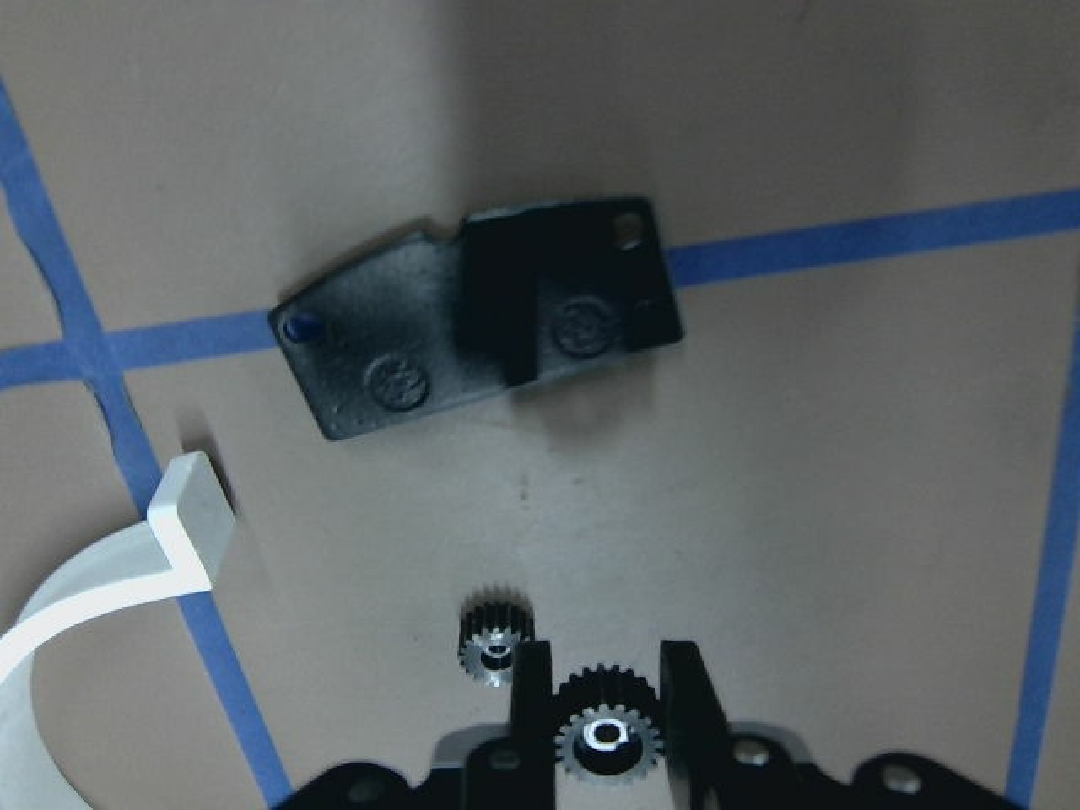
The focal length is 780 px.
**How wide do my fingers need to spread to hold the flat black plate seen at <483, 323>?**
3.6 centimeters

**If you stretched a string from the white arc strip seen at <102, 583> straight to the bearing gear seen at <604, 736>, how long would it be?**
12.1 centimeters

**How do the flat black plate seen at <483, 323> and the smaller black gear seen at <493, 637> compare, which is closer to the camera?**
The flat black plate

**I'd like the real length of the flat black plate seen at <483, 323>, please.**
8.6 centimeters

